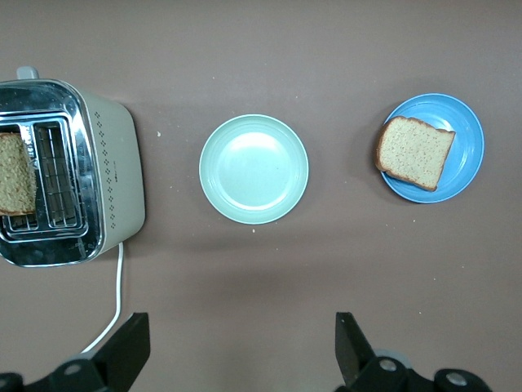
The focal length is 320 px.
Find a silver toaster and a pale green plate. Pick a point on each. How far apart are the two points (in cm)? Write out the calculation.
Silver toaster: at (113, 180), depth ≈ 46.3 cm
Pale green plate: at (254, 168), depth ≈ 58.6 cm
Difference in the image plane ≈ 20.5 cm
Depth difference = 58.6 - 46.3 = 12.3 cm
Total distance = √(difference in the image plane² + depth difference²) = √(20.5² + 12.3²) = 23.9 cm
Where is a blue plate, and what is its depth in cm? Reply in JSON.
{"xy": [466, 167], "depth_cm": 58.1}
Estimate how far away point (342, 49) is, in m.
0.567
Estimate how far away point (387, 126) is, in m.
0.545
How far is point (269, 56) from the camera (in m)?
0.567
